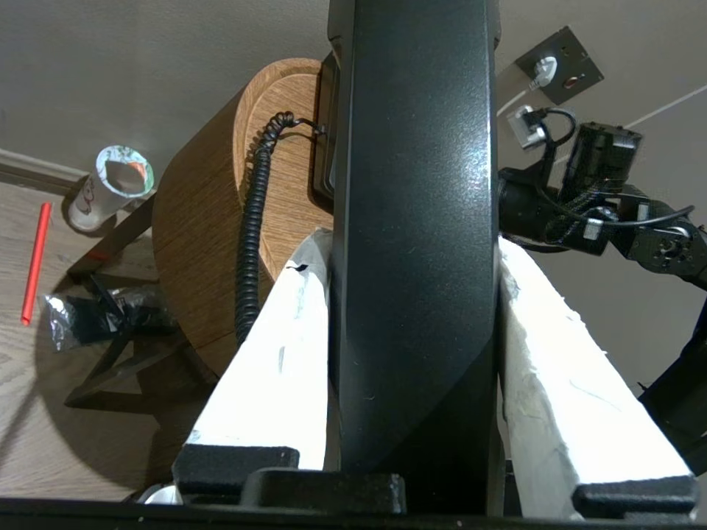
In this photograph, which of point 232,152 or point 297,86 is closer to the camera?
point 232,152

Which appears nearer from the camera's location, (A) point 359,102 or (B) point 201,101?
(A) point 359,102

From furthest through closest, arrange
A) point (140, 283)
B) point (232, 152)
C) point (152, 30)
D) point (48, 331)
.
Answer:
point (140, 283) → point (48, 331) → point (152, 30) → point (232, 152)

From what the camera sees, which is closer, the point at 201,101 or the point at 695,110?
the point at 201,101

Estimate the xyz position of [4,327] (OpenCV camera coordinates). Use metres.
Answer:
(-0.572, 0.104, 0.792)

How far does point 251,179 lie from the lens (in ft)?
1.40

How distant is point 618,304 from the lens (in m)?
0.95

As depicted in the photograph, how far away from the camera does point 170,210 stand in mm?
489

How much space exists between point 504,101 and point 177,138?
1.903ft

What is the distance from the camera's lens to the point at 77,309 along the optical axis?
2.857 feet

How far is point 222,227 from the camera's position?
42.6 centimetres

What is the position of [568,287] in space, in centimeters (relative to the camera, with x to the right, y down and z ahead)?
(48.2, 5.0, 103.6)

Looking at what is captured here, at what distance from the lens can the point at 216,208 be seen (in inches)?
17.00

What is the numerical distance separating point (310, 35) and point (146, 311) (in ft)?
1.98

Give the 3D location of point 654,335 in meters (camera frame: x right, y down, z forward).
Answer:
(0.587, 0.137, 0.897)

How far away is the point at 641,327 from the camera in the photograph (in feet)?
3.00

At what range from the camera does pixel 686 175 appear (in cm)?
89.9

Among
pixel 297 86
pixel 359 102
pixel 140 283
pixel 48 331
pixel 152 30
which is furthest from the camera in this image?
pixel 140 283

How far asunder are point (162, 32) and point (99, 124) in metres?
0.23

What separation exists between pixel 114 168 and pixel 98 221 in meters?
0.13

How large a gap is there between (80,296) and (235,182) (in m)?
0.64

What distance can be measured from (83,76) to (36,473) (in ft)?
1.99

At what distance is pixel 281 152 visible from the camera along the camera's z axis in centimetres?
47.4
